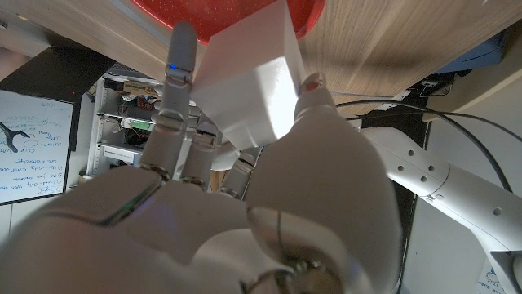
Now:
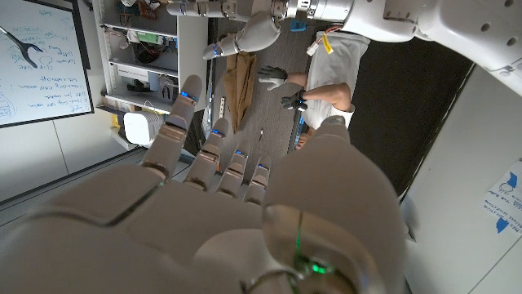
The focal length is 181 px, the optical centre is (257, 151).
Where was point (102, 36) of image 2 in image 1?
[96, 122]
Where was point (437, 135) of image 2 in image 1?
[413, 216]
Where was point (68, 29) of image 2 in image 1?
[64, 117]
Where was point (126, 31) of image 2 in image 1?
[120, 119]
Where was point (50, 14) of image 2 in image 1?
[51, 106]
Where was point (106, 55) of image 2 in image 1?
[95, 138]
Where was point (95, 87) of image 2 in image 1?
[74, 168]
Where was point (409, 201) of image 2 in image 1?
[407, 292]
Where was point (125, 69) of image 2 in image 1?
[111, 151]
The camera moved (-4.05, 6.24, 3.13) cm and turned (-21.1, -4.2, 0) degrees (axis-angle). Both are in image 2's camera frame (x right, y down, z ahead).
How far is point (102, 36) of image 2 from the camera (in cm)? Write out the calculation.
In image 1: (96, 122)
Lens distortion: small, but non-square pixels can throw off triangulation
Estimated depth ~ 166.6 cm
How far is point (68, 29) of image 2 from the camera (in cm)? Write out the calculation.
In image 1: (64, 117)
Lens distortion: small, but non-square pixels can throw off triangulation
Estimated depth ~ 141.1 cm
